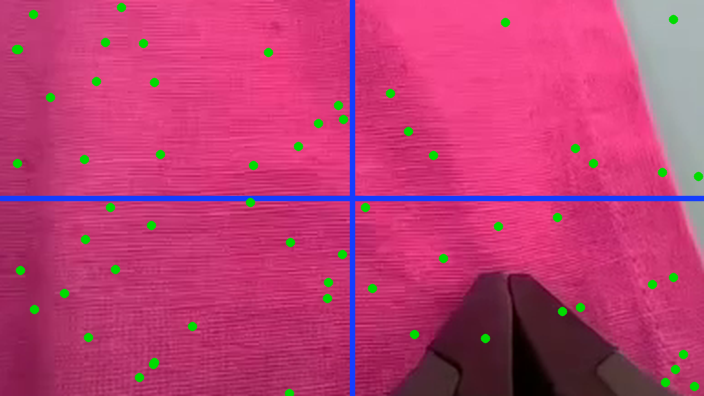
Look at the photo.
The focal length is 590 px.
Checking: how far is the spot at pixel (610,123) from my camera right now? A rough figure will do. About 114 mm.
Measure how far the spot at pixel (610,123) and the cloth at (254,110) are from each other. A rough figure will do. It's about 70 mm.
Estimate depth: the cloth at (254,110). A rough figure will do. About 110 mm from the camera.
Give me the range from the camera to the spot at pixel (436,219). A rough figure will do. The depth is 108 mm.
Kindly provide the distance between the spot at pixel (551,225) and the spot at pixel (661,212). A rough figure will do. Approximately 22 mm.
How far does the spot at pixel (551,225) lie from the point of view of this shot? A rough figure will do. Approximately 109 mm.
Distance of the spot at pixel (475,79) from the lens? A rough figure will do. It's roughly 116 mm from the lens.
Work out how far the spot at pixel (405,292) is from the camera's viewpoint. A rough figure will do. Roughly 104 mm.
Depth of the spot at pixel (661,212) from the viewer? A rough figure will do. About 108 mm.
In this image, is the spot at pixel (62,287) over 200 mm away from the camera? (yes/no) no
